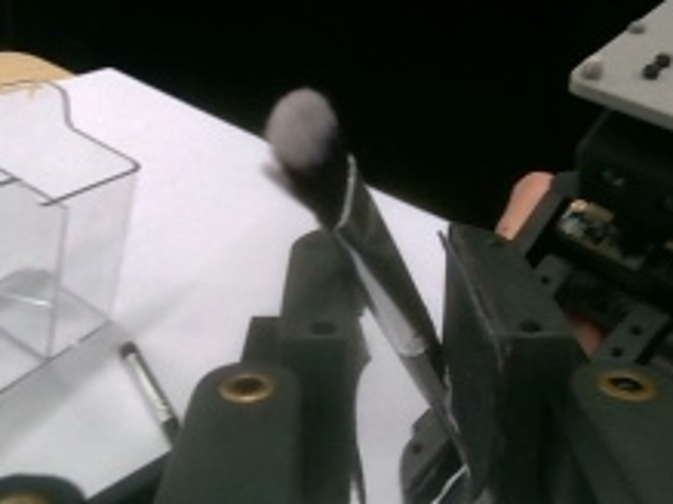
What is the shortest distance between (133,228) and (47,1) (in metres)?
0.938

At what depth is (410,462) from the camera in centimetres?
17.0

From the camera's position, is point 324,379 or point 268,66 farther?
point 268,66

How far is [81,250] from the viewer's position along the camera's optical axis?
0.267 meters

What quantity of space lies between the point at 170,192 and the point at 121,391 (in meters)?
0.182

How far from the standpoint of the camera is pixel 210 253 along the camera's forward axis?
39.5 centimetres

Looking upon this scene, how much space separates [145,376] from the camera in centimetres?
29.1

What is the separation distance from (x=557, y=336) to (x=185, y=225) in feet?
1.177

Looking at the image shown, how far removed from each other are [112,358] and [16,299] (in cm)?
6.6

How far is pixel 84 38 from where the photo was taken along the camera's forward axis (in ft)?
3.775

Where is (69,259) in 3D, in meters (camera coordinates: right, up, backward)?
(-0.105, -0.003, -0.262)

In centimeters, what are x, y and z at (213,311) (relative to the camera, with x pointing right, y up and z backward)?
(-6.5, -3.1, -35.1)

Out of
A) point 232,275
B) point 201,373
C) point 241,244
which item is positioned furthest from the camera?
point 241,244

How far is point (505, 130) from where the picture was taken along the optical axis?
102.5 cm

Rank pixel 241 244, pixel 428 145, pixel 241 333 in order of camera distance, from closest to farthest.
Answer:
pixel 241 333 < pixel 241 244 < pixel 428 145

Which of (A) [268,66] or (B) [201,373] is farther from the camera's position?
(A) [268,66]

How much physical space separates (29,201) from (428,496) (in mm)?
160

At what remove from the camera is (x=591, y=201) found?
0.694ft

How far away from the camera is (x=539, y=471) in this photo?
7.8cm

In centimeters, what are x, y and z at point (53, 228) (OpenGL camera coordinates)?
(-10.4, 0.8, -24.4)

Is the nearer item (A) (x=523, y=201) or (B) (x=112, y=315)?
(A) (x=523, y=201)

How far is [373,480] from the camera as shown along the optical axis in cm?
29.1

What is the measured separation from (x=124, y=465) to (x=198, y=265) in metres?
0.145
